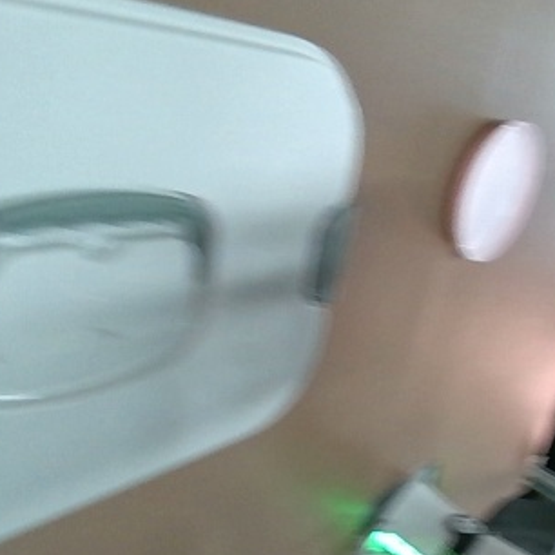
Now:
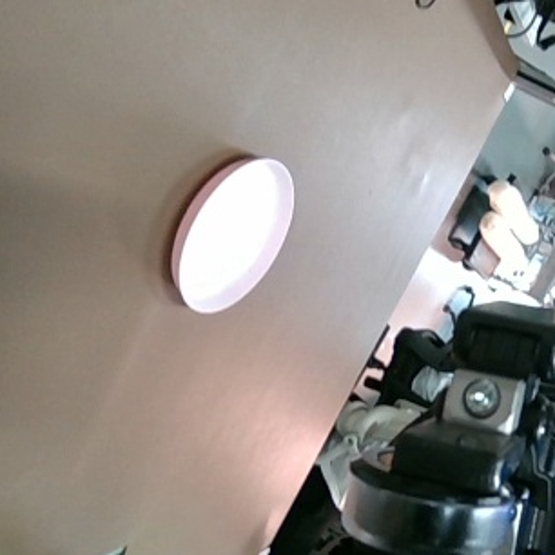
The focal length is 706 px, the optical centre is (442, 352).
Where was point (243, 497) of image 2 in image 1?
[515, 413]
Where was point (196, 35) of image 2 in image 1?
[453, 37]
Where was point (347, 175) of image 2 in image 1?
out of view
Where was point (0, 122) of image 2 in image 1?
hidden
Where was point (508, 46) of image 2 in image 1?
out of view
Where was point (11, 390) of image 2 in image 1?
[357, 344]
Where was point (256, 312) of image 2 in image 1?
[512, 252]
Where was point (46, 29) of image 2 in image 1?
[360, 72]
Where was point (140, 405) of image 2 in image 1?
[436, 344]
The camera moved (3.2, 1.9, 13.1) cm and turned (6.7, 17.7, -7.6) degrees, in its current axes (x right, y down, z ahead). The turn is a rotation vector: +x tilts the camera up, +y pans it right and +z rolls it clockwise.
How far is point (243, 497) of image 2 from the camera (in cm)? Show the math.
Same point in image 1: (515, 413)
Lens distortion: small
Corrected for the turn = (515, 413) rotated by (-6.7, -17.7, 7.6) degrees = (279, 494)
Parallax in x = 279 − 243 = 36 px
Pixels from centre = 279 − 442 = -163 px
Depth = (focal length × move right − pixels from centre × move ahead) / parallax = (706 × 3.2 − (-163) × 13.1) / 36 = (2259.2 − (-2135.3)) / 36 = 4394.5 / 36 = 122.1 cm
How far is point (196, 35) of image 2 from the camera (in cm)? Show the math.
Same point in image 1: (453, 37)
Lens distortion: small
Corrected for the turn = (453, 37) rotated by (-6.7, -17.7, 7.6) degrees = (271, 113)
Parallax in y = 113 − 35 = 78 px
Pixels from centre = 113 − 352 = -239 px
Depth = (focal length × move down − pixels from centre × move ahead) / parallax = (706 × 1.9 − (-239) × 13.1) / 78 = (1341.4 − (-3130.9)) / 78 = 4472.3 / 78 = 57.3 cm
